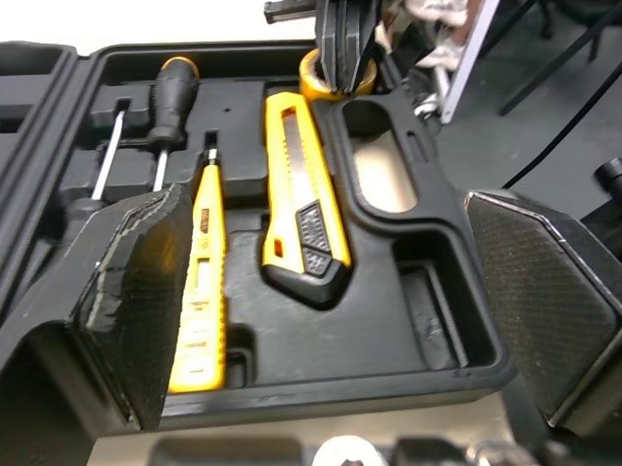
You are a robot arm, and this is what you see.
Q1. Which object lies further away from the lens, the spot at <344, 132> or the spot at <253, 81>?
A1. the spot at <253, 81>

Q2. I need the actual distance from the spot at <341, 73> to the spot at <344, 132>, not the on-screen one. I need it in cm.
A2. around 4.1 centimetres

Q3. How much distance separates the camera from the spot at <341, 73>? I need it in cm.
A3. around 22.6 centimetres

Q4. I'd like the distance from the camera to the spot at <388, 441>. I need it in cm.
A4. around 14.2 centimetres

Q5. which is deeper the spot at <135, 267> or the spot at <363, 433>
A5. the spot at <363, 433>

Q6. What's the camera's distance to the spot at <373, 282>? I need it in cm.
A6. around 16.4 centimetres

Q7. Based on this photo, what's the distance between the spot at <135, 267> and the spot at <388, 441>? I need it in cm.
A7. around 11.8 centimetres

